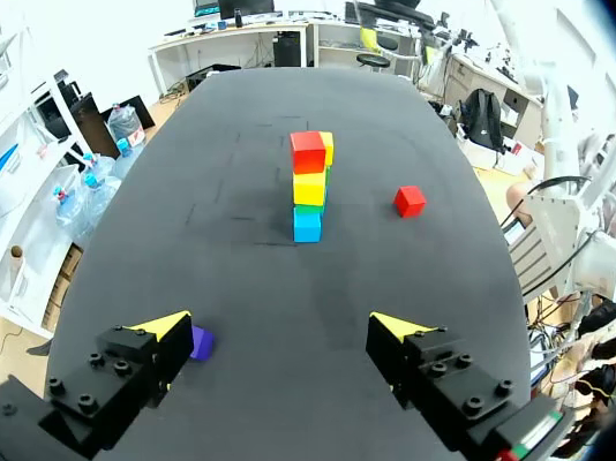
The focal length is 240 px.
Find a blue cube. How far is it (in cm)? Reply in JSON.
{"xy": [307, 223], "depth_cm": 27.2}
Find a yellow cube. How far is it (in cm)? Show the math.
Position in the image: (309, 184)
Edges: (293, 187), (324, 187)
Apparent size = 324 - 293 = 31 px
Real size ≈ 3.0 cm
Depth = focal length × real size / apparent size = 240 × 3.0 / 31 = 23.2 cm
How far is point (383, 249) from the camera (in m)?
0.28
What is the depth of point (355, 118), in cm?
45.8
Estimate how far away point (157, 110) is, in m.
2.21
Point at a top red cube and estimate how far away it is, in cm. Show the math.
Position in the image: (307, 144)
Edges: (292, 154), (325, 150)
Apparent size = √((325 - 292)² + (154 - 150)²) = 33 px
Real size ≈ 3.0 cm
Depth = focal length × real size / apparent size = 240 × 3.0 / 33 = 21.8 cm
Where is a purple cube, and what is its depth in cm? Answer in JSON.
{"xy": [202, 337], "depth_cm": 20.4}
